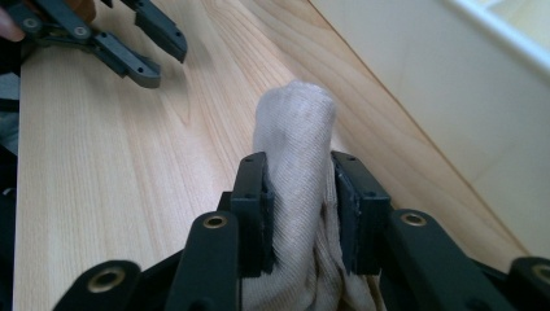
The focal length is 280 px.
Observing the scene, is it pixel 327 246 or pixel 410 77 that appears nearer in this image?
pixel 327 246

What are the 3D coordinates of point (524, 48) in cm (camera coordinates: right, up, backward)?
(6.7, 2.9, -7.6)

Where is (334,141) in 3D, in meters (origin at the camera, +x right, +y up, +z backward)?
(0.034, 0.008, -0.160)

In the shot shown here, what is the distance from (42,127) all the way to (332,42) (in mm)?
227

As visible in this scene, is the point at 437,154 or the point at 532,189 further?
the point at 437,154

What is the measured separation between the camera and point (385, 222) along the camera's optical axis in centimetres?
7.2

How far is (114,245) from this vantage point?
0.157 m

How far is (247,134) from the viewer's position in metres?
0.174

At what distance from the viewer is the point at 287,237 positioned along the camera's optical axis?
0.259ft

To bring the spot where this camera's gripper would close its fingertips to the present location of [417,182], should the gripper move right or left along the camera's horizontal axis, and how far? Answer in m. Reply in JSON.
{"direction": "right", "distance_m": 0.062}

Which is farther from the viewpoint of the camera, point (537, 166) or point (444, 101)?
point (444, 101)

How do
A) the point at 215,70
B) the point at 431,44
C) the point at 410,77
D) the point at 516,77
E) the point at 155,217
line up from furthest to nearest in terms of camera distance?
1. the point at 215,70
2. the point at 155,217
3. the point at 410,77
4. the point at 431,44
5. the point at 516,77

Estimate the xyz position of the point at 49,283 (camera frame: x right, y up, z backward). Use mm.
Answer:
(-124, -70, -154)

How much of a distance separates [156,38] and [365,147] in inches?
6.10

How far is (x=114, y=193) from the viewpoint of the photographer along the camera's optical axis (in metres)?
0.173

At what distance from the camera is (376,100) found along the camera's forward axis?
0.167 metres

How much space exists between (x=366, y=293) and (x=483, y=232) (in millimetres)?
74

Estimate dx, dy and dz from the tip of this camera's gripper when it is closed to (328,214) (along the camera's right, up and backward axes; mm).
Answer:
(8, -12, 24)

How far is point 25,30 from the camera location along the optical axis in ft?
0.502

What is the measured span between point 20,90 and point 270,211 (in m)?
0.286

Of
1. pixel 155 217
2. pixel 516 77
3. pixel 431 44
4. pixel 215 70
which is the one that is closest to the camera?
pixel 516 77

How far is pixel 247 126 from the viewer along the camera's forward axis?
17.7 cm

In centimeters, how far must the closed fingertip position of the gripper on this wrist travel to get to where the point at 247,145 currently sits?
6.4

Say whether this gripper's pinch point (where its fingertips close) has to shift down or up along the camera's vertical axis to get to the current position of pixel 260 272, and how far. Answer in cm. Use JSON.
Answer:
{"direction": "down", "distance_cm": 2.5}

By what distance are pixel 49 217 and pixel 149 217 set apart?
2.76 inches

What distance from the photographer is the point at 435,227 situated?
0.212 feet

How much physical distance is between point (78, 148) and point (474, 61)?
231 millimetres
